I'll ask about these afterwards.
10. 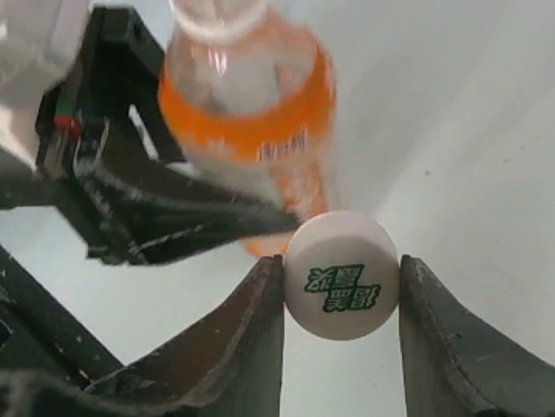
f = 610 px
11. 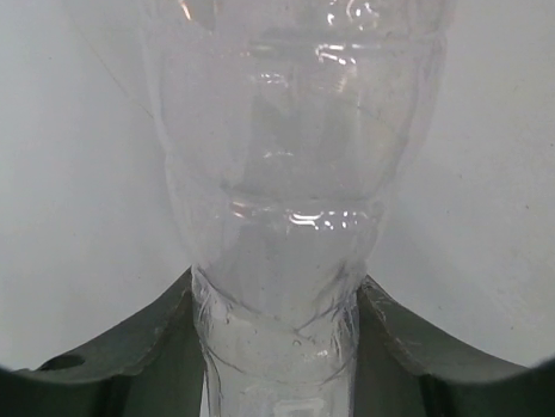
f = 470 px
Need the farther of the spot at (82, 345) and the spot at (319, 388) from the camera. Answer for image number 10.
The spot at (82, 345), it's more distant.
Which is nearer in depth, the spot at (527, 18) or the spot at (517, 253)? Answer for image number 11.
The spot at (517, 253) is in front.
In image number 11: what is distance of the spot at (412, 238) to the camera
It's about 10.8 in away.
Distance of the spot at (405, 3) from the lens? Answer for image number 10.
The camera is 20.2 in from the spot at (405, 3).
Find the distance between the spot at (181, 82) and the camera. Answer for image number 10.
Roughly 8.4 in.
